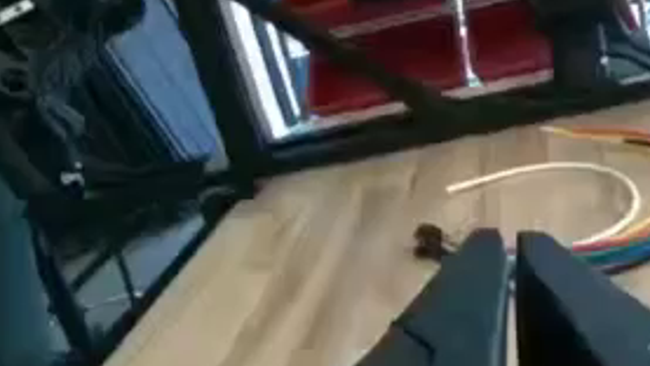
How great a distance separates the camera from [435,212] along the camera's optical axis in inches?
23.81

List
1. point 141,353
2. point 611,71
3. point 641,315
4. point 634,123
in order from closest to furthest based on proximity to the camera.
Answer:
point 641,315 < point 141,353 < point 634,123 < point 611,71

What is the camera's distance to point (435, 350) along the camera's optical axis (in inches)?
2.70

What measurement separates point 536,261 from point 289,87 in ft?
2.610

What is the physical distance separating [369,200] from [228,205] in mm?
179

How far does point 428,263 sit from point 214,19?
1.208 feet

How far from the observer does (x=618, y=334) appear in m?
0.070

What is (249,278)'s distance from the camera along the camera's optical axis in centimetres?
59.4

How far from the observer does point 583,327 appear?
2.83 inches

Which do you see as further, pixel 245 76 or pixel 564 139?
pixel 245 76

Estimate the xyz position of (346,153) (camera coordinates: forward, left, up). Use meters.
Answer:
(0.799, -0.025, 0.031)

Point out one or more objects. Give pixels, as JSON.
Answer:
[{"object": "cables", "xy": [644, 249]}]

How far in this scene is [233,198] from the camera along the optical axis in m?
0.799

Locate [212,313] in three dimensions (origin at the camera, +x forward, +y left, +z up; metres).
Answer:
(0.559, 0.076, -0.091)

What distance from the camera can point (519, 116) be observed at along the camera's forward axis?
744 mm

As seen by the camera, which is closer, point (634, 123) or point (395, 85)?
point (634, 123)

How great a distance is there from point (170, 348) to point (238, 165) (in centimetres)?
33.0

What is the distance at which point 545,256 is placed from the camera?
0.091m
